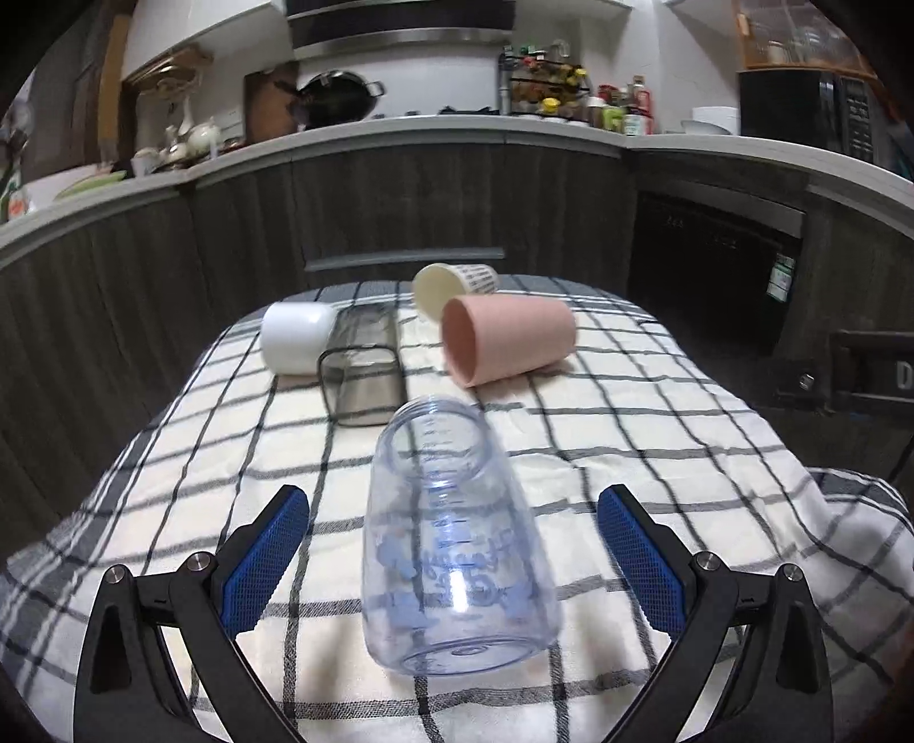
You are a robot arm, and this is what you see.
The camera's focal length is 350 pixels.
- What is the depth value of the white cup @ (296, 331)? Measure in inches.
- roughly 10.8 in
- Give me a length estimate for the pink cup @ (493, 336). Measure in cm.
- roughly 11.8 cm
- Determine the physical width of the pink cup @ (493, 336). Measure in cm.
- roughly 6.6 cm
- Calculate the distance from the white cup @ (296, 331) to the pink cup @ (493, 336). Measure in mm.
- roughly 163 mm
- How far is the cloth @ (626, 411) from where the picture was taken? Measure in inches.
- roughly 10.3 in
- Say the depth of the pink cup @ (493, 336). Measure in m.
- roughly 0.255 m
